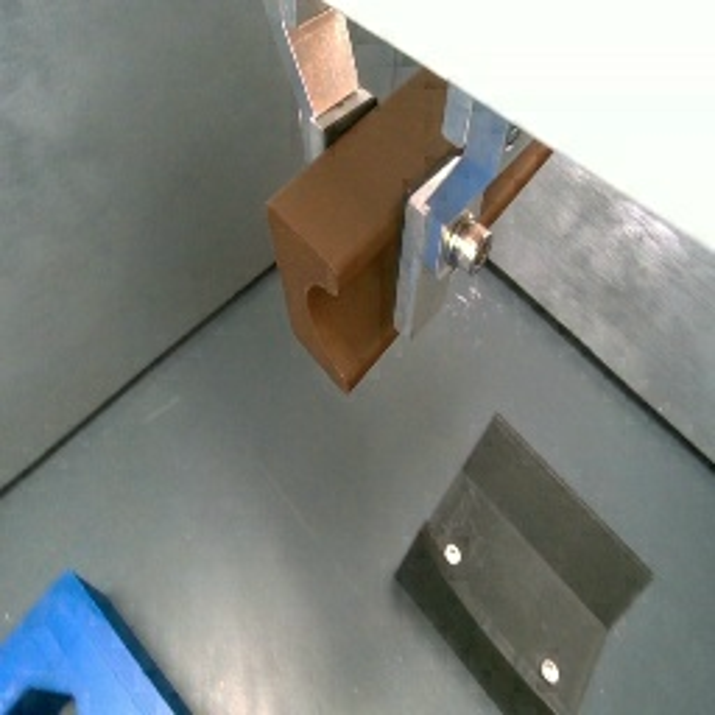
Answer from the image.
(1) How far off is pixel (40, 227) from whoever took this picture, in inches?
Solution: 11.1 in
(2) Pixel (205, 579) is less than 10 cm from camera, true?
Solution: no
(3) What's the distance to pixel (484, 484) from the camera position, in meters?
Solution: 0.312 m
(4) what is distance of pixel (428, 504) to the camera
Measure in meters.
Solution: 0.313 m
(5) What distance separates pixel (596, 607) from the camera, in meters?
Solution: 0.283 m
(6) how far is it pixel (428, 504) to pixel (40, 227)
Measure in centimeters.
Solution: 29.7 cm
